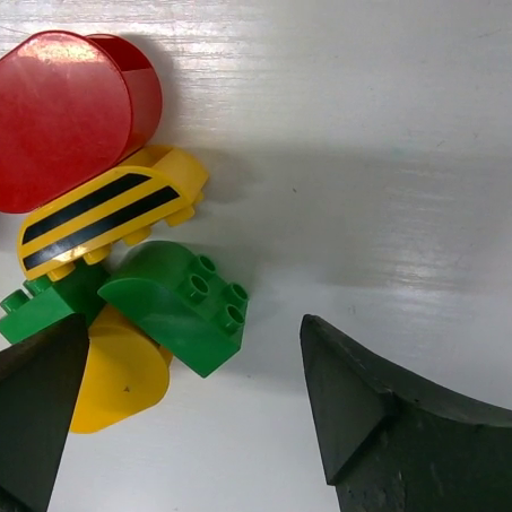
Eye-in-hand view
Q1. Loading items starting from the right side of the image, is the green brick located at column 42, row 307 loaded before or after the green rounded lego located at column 178, row 305? Return JSON.
A1. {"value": "after"}

Q2. If you stood where the camera is, facing the same way, which way, right or left, would you turn your head to look straight at the striped yellow wedge? Return JSON.
A2. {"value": "left"}

Q3. Of the two upright gridlines in a rule-of-thirds overlay, which one, right or left, is closer to the green brick located at column 42, row 307? Return JSON.
A3. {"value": "left"}

Q4. The striped yellow wedge would fall on which page of a book spread, left or right, if the image is printed mirrored? Return JSON.
A4. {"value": "right"}

Q5. Sliding a ruler held flat across the picture from its bottom edge upward, which of the green brick located at column 42, row 307 or the striped yellow wedge does the ruler reach first? Return JSON.
A5. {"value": "the green brick"}

Q6. If this photo were printed and then turned round through a half circle, which side would the green rounded lego located at column 178, row 305 be on, right or left? Return JSON.
A6. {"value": "right"}

